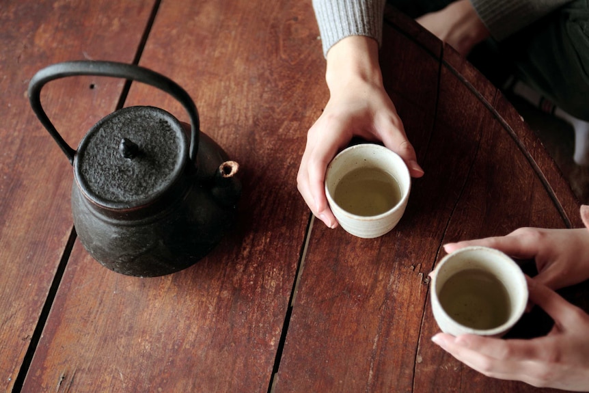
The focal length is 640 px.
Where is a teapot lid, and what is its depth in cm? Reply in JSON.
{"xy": [131, 157], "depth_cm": 51.3}
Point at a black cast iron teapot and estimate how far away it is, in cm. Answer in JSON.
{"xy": [143, 180], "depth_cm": 51.2}
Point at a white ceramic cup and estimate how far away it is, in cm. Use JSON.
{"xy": [485, 265], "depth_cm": 50.2}
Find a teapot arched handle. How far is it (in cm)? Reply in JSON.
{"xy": [109, 72], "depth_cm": 46.6}
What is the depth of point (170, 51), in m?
0.71
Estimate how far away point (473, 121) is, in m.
0.63
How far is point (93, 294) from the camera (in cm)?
60.3
